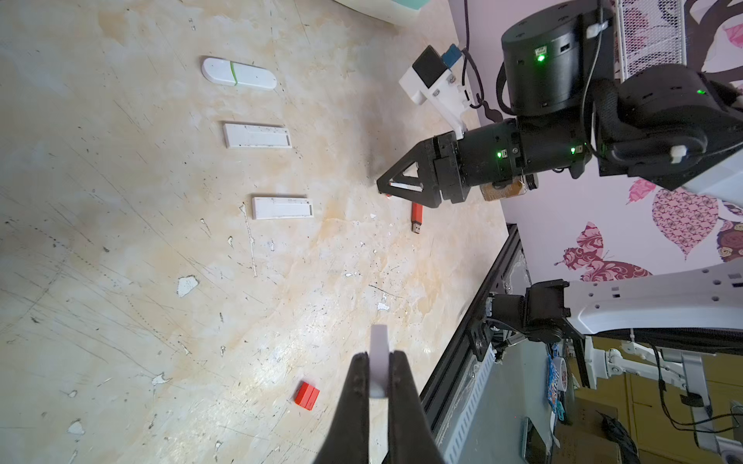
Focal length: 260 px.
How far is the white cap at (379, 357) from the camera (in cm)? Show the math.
True size ~ 2.6 cm
Edge pixels: (379, 324), (379, 399)
Size in the image = 399 - 324 = 75 px
Depth = focal length * true size / size in the image = 260 * 2.6 / 75 = 9.0 cm
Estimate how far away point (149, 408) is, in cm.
15.9
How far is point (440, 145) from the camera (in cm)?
26.6
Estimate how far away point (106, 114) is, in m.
0.159
